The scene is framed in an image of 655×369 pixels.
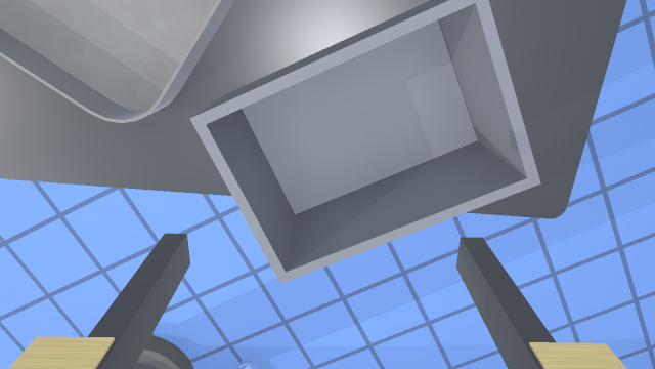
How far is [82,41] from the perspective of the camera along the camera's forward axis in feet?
0.973

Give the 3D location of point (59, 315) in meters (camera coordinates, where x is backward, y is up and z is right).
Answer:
(-0.377, -0.113, -0.233)

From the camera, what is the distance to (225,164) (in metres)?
0.238

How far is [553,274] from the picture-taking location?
364 millimetres

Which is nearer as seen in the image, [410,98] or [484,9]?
[484,9]

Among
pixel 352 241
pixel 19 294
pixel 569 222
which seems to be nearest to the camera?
pixel 352 241

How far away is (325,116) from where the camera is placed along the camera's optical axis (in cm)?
31.4

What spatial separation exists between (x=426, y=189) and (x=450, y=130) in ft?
0.200

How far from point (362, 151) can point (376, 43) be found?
0.381ft

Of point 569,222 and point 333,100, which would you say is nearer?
point 333,100

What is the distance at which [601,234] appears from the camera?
0.351 m

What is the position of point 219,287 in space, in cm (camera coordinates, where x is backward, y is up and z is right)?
(-36.7, -8.7, -9.2)

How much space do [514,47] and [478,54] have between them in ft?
0.271

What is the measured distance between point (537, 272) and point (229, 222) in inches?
10.17

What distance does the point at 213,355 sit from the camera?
0.392 m

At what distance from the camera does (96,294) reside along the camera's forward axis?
370 millimetres

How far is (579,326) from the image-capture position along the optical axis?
1.252 feet
